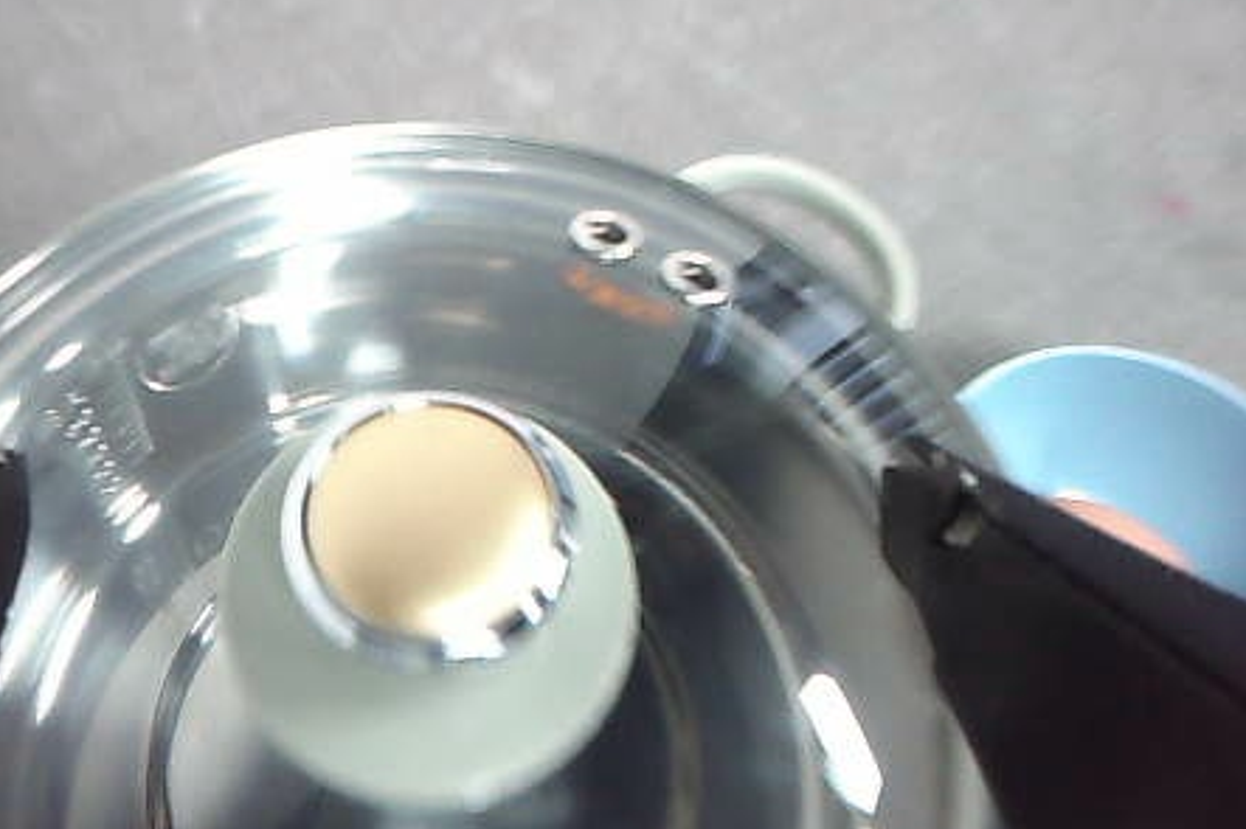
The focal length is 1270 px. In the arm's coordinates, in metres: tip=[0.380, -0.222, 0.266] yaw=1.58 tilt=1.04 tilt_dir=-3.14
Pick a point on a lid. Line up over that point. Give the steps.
Lid: pixel (662, 653)
Going straight down, the gripper lands at: (460, 720)
Error right in the image: about 0.053 m
Error up in the image: about 0.061 m
Image right, in the arm's axes = (cos(yaw), sin(yaw)) = (cos(1.58), sin(1.58)) = (-0.009, 1.000)
Image up, in the arm's axes = (-sin(yaw), cos(yaw)) = (-1.000, -0.009)
Move = error right * image right + error up * image up = 0.053 * (-0.009, 1.000) + 0.061 * (-1.000, -0.009) = (-0.061, 0.052) m
Goal = tip + move = (0.380, -0.222) + (-0.061, 0.052) = (0.319, -0.170) m
Distance to move = sqrt((-0.061)^2 + 0.052^2) = 0.080 m
Lined up before moving (within 0.02 m)? 0.080 >= 0.02, so no
